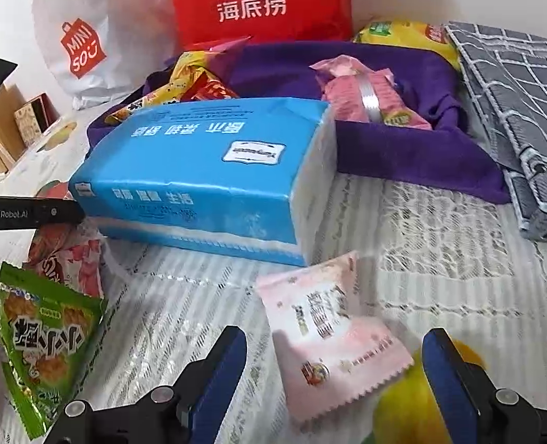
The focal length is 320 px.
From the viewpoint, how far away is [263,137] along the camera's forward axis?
149 millimetres

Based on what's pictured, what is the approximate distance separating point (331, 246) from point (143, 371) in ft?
0.395

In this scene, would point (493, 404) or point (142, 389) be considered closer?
point (493, 404)

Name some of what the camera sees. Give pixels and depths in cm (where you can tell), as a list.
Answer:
- green snack bag (43, 343)
- red-pink packet (69, 250): 19.0 cm
- small pink snack packet (333, 338): 12.3 cm
- blue tissue pack (209, 178): 13.9 cm

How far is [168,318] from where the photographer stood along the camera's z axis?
15.8 centimetres

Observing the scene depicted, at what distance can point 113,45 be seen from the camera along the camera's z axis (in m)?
0.366

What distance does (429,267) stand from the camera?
0.489ft

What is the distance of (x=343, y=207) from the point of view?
18.9 cm

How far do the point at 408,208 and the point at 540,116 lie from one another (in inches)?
6.22

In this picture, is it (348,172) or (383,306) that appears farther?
(348,172)

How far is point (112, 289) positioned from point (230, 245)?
86 millimetres

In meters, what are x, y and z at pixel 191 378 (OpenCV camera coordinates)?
(-0.026, 0.044, 0.083)

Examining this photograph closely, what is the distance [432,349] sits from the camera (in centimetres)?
9.0

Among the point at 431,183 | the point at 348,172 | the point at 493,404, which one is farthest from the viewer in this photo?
the point at 348,172

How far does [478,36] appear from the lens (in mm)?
284

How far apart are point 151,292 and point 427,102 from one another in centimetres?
23.3

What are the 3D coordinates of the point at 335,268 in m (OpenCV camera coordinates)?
(0.029, 0.021, 0.145)

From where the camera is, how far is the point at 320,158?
160 mm
